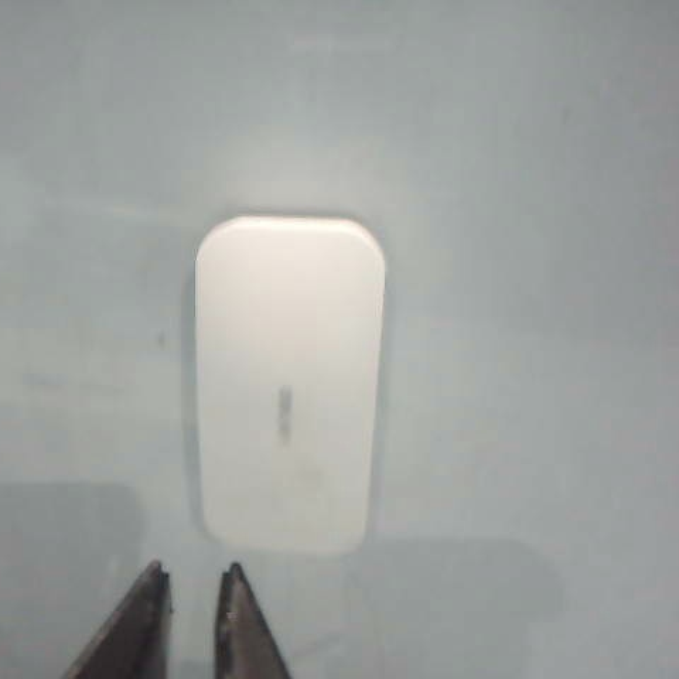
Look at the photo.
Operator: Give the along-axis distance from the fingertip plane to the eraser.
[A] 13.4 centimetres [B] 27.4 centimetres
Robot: A
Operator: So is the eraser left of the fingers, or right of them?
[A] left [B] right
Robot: B
